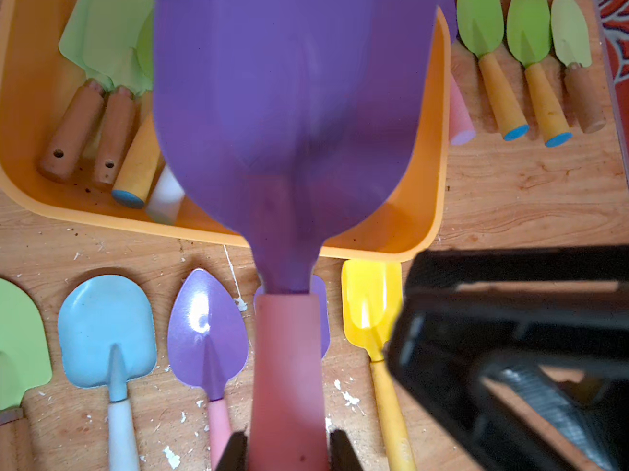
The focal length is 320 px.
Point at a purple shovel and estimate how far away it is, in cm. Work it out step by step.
Location: (208, 337)
Edges: (169, 364), (237, 374)
Apparent size = sqrt((237 - 169)^2 + (374 - 364)^2) = 69 px
Physical size: about 6.1 cm
Distance = focal length * physical size / apparent size = 320 * 6.1 / 69 = 28.3 cm
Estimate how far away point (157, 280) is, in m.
0.30
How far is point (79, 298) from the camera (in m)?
0.27
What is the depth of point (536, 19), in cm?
42.0
